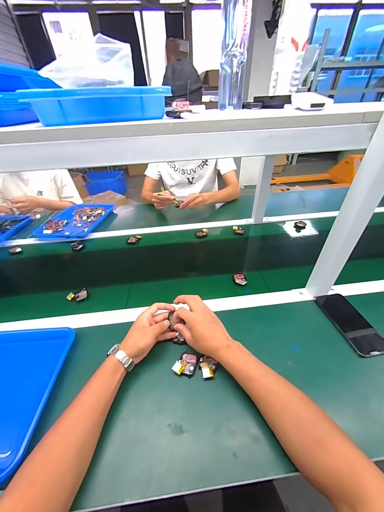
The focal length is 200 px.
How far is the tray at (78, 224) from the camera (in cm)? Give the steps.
Edges: (32, 235), (115, 207)
Actual size ≈ 42.4 cm
Apparent size = √((115 - 32)² + (235 - 207)²) = 88 px
Depth = focal length · actual size / apparent size = 200 · 42.4 / 88 = 96.4 cm
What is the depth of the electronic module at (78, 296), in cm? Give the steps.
Edges: (66, 299), (88, 293)
Actual size ≈ 6.7 cm
Apparent size = √((88 - 66)² + (299 - 293)²) = 23 px
Depth = focal length · actual size / apparent size = 200 · 6.7 / 23 = 58.3 cm
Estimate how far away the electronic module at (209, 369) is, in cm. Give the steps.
Edges: (207, 356), (207, 379)
Actual size ≈ 4.9 cm
Apparent size = 379 - 356 = 23 px
Depth = focal length · actual size / apparent size = 200 · 4.9 / 23 = 42.6 cm
